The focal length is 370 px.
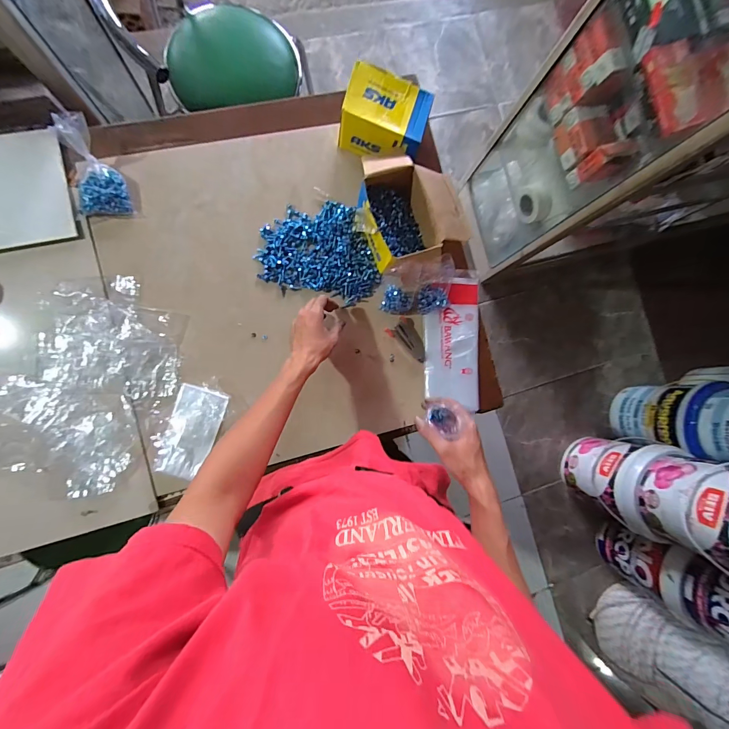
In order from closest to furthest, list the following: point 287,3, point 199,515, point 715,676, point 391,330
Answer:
1. point 199,515
2. point 391,330
3. point 715,676
4. point 287,3

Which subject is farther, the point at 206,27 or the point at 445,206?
the point at 206,27

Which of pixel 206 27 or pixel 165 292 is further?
pixel 206 27

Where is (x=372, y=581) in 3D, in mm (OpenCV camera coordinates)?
(6, 172, 292)

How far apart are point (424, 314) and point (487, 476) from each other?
338 mm

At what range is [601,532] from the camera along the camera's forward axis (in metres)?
1.575

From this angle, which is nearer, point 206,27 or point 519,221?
point 206,27

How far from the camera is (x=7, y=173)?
0.612 meters

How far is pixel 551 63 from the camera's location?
0.877m

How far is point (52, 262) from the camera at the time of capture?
62.3 centimetres

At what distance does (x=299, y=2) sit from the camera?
1728mm

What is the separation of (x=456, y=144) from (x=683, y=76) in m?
0.989

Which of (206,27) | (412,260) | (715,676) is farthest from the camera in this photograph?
(715,676)

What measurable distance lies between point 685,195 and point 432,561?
68.03 inches

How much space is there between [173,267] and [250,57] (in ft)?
2.400

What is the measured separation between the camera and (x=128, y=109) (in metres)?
1.107

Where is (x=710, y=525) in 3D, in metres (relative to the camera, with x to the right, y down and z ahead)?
(0.914, 0.427, 0.972)

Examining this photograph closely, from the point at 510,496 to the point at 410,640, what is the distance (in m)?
1.458

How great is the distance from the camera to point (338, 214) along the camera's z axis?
682mm

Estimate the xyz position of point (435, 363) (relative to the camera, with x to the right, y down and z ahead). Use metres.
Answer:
(0.137, -0.001, 0.711)

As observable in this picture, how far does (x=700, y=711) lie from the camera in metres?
1.210

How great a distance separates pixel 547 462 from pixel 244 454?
1483 mm

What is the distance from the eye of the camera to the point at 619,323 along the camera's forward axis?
163.7 centimetres
